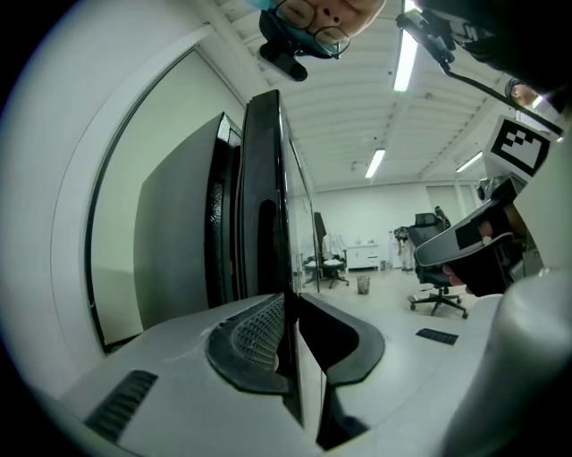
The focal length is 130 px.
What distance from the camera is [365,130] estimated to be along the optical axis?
6.960 feet

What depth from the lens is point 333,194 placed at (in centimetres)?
453.4

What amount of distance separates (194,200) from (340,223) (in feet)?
14.79

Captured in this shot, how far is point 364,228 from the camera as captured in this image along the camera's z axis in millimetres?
4000

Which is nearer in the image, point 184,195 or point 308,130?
point 184,195

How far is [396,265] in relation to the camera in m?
3.40

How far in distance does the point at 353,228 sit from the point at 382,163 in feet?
7.01

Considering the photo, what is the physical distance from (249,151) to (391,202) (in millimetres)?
5223

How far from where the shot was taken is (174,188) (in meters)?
0.14

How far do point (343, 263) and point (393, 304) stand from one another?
1.50 meters

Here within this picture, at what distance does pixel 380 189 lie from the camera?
4.07m

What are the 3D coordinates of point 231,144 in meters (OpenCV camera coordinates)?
(-0.067, -0.100, 0.139)

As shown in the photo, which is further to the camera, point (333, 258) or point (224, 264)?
point (333, 258)

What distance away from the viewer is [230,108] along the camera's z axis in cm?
112.6

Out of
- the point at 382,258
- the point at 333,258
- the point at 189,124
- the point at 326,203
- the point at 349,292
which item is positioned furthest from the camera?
the point at 326,203

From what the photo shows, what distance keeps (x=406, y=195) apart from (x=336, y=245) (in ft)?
11.06

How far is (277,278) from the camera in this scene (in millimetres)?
105

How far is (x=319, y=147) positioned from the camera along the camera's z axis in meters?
2.74

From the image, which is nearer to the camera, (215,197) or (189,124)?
(215,197)

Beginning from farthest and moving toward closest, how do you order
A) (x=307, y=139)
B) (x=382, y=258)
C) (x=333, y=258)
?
1. (x=382, y=258)
2. (x=333, y=258)
3. (x=307, y=139)

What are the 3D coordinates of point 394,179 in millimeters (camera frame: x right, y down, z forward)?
(3701, -1669, 3823)

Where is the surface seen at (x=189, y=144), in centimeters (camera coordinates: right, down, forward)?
(-13.7, -11.8, 14.7)
